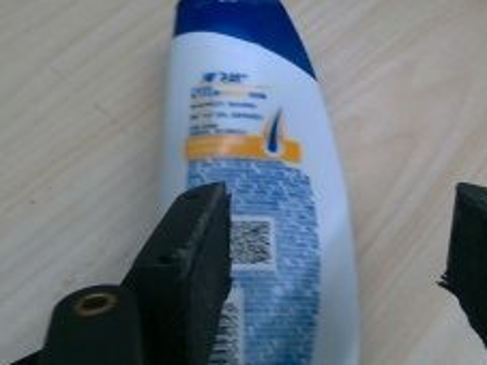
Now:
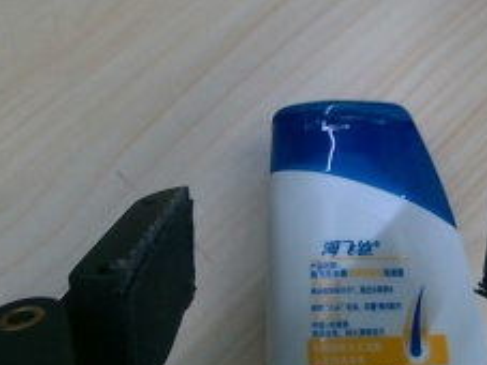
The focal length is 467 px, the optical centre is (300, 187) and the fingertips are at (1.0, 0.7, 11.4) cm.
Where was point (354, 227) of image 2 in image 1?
[227, 65]
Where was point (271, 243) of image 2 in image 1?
[164, 86]
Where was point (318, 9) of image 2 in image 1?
out of view
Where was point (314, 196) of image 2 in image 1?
[200, 46]
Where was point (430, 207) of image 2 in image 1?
[292, 59]
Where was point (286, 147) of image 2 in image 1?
[182, 19]
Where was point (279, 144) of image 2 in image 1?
[178, 19]
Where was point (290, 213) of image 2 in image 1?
[181, 60]
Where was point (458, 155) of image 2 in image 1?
[336, 58]
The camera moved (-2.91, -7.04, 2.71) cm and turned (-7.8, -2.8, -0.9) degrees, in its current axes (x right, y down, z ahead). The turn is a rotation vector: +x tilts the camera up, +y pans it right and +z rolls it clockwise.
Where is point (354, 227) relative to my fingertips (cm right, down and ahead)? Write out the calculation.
In image 1: (227, 65)
Lens distortion: small
Without the rotation = (227, 65) rotated by (7.8, 2.8, 0.9) degrees = (250, -6)
Parallax in y = -6 - 227 = -233 px
Pixels from centre = -6 - 187 = -193 px
Depth = (focal length * move down - pixels from centre * move ahead) / parallax = (467 * (-7.04) - (-193) * 2.71) / (-233) = (-3287.68 - (-523.03)) / (-233) = -2764.65 / (-233) = 11.9 cm
Right of the camera = (x - centre x) * depth / focal length = (354 - 300) * 11.9 / 467 = 1.4 cm
Down from the camera = (y - centre y) * depth / focal length = (227 - 187) * 11.9 / 467 = 1.0 cm
From the fingertips = (right, down, depth) - fingertips = (1.4, 1.0, 11.9) - (1.0, 0.7, 11.4) = (0.4, 0.3, 0.5) cm
Between the fingers? yes
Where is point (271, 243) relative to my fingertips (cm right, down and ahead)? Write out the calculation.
In image 1: (164, 86)
Lens distortion: small
Without the rotation = (164, 86) rotated by (7.8, 2.8, 0.9) degrees = (186, 17)
Parallax in y = 17 - 243 = -226 px
Pixels from centre = 17 - 187 = -170 px
Depth = (focal length * move down - pixels from centre * move ahead) / parallax = (467 * (-7.04) - (-170) * 2.71) / (-226) = (-3287.68 - (-460.7)) / (-226) = -2826.98 / (-226) = 12.5 cm
Right of the camera = (x - centre x) * depth / focal length = (271 - 300) * 12.5 / 467 = -0.8 cm
Down from the camera = (y - centre y) * depth / focal length = (243 - 187) * 12.5 / 467 = 1.5 cm
From the fingertips = (right, down, depth) - fingertips = (-0.8, 1.5, 12.5) - (1.0, 0.7, 11.4) = (-1.8, 0.8, 1.1) cm
Between the fingers? maybe
